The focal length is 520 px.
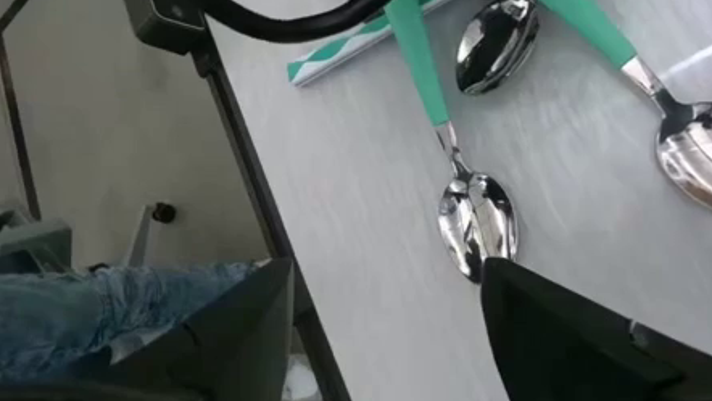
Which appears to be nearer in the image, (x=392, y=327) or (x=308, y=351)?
(x=392, y=327)

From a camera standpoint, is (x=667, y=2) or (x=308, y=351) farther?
(x=308, y=351)

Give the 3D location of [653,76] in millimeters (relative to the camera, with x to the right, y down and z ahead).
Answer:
(134, -56, 238)

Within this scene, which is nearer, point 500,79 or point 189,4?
point 500,79

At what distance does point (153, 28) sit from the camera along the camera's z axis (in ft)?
1.137

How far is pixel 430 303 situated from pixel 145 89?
1.605 m

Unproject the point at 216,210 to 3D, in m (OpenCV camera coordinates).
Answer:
(-0.402, 0.027, 1.487)

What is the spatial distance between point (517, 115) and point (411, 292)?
4.35 inches

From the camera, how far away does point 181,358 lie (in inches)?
2.48

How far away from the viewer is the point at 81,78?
185.3cm

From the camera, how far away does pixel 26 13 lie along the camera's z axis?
2069mm

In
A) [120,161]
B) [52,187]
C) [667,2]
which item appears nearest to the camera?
[667,2]

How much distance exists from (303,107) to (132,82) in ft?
5.173

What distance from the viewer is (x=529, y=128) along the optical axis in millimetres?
264

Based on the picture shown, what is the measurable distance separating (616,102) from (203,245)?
1398 mm

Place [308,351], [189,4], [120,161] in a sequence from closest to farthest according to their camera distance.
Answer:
1. [308,351]
2. [189,4]
3. [120,161]

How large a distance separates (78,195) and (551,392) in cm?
204.3

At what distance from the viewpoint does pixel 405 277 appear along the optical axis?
0.295 m

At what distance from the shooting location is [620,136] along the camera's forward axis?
0.244 metres

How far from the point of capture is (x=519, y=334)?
90 mm

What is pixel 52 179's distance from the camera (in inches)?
75.96

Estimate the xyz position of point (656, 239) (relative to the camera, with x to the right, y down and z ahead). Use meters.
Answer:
(0.133, 0.017, 0.236)

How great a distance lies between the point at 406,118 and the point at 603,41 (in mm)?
105
